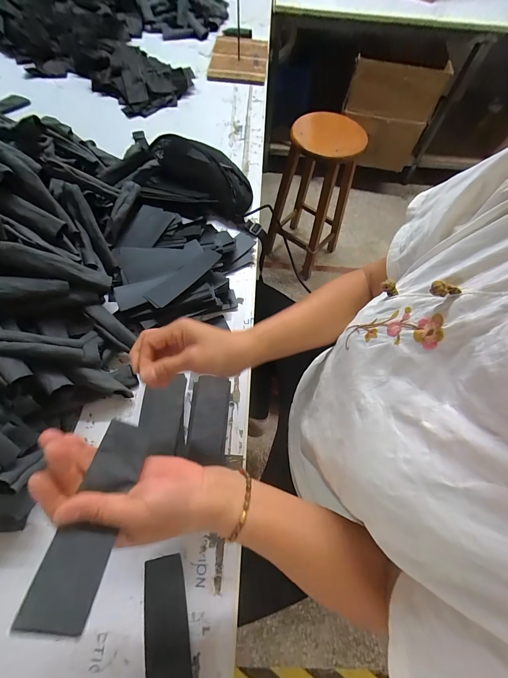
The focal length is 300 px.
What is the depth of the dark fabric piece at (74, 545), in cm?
24.4
